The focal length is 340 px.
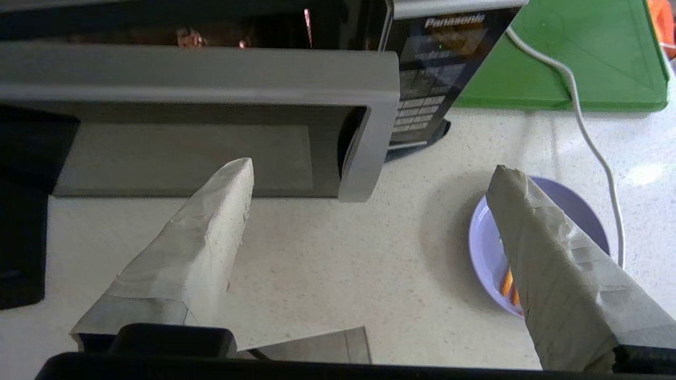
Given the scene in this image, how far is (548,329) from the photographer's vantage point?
87 millimetres

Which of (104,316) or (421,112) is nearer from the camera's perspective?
(104,316)

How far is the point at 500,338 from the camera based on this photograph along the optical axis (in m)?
0.442

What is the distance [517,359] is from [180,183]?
1.545 ft

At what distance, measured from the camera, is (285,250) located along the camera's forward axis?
45.2 cm

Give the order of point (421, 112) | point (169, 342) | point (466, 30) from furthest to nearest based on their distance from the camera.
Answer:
point (421, 112) → point (466, 30) → point (169, 342)

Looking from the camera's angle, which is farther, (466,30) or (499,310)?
(499,310)

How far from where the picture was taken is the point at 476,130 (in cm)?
49.6

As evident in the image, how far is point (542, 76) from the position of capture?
1.634ft

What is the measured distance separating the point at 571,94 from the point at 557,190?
148 millimetres

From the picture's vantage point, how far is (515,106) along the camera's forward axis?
1.639 feet

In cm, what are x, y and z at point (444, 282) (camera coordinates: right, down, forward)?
(13.8, 12.1, 45.2)

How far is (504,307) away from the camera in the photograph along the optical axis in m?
0.424

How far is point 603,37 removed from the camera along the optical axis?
511 millimetres

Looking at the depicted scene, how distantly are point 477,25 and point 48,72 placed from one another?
0.294 m

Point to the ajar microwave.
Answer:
(212, 105)

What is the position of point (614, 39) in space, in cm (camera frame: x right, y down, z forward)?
(41.2, -22.9, 51.0)

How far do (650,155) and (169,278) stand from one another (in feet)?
2.123
